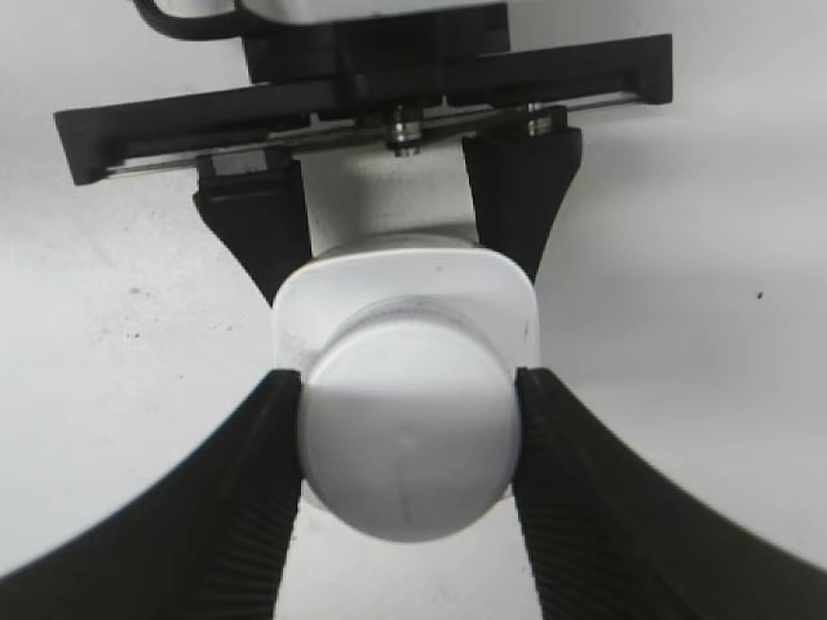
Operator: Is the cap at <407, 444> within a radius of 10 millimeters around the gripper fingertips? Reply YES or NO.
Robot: NO.
